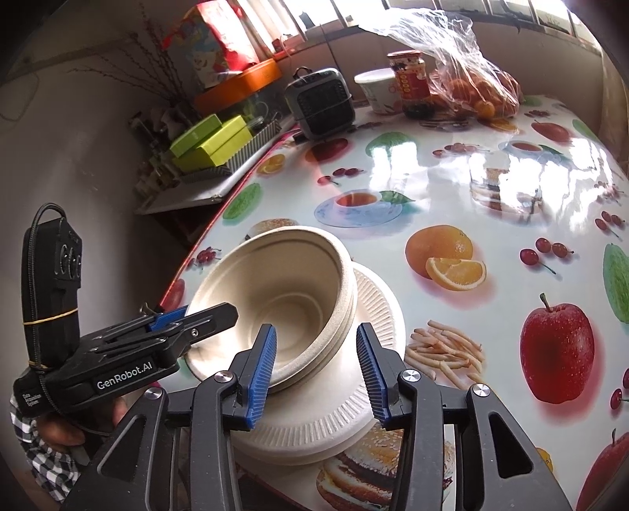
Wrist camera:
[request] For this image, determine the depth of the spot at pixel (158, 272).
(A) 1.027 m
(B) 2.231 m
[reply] (A)
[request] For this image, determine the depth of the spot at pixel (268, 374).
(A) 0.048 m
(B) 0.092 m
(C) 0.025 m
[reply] (B)
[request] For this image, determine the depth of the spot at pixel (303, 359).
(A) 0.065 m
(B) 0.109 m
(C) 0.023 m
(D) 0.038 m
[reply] (B)
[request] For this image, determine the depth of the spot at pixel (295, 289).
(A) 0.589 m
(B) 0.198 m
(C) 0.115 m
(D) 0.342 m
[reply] (B)
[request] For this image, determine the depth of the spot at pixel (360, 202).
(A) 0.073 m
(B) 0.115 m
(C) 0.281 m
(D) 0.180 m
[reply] (C)
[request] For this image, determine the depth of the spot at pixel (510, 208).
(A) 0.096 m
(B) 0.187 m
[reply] (B)
